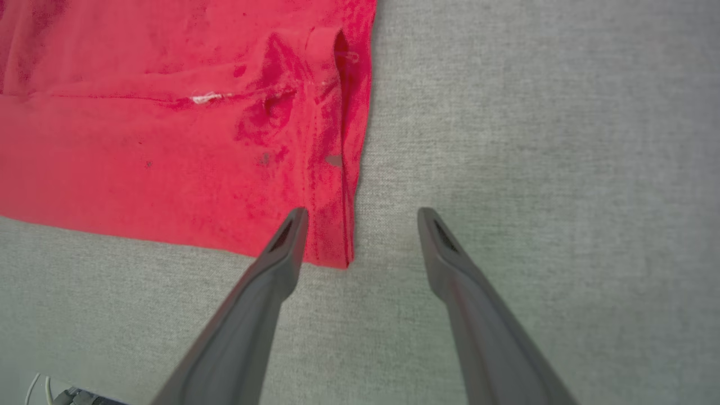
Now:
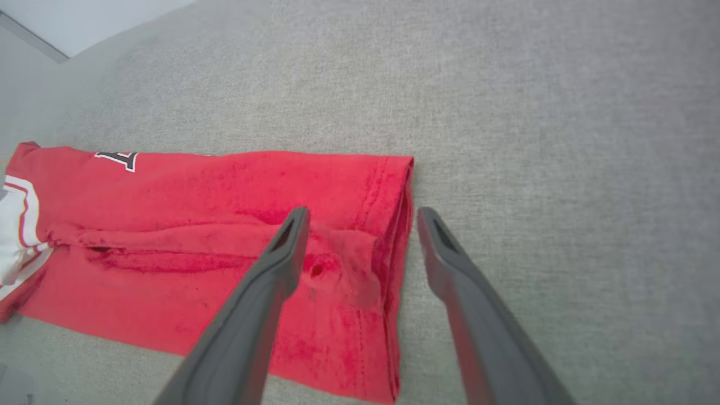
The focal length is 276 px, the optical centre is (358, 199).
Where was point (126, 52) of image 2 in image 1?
out of view
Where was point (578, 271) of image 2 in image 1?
[527, 224]
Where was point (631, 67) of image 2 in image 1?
out of view
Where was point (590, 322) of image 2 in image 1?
[533, 275]
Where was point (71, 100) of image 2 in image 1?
out of view
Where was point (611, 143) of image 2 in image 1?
[581, 79]
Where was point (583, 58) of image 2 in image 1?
out of view
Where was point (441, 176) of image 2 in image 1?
[389, 117]
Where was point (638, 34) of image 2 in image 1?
out of view
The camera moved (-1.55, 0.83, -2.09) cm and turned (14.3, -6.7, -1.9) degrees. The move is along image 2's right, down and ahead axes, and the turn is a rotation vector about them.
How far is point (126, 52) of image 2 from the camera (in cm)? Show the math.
In image 1: out of view, so can't triangulate
Depth by eye ≈ 38.2 cm
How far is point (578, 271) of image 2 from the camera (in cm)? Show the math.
In image 1: (527, 224)
Lens distortion: small
Without the rotation = (527, 224) rotated by (-14.3, 6.7, 1.9) degrees = (586, 310)
Shift in y = 310 - 271 = 39 px
Pixels from centre = 310 - 199 = 111 px
Depth = (focal length · move down - pixels from centre · move ahead) / shift = (276 · 0.83 - 111 · (-2.09)) / 39 = (229.08 - (-231.99)) / 39 = 461.07 / 39 = 11.8 cm
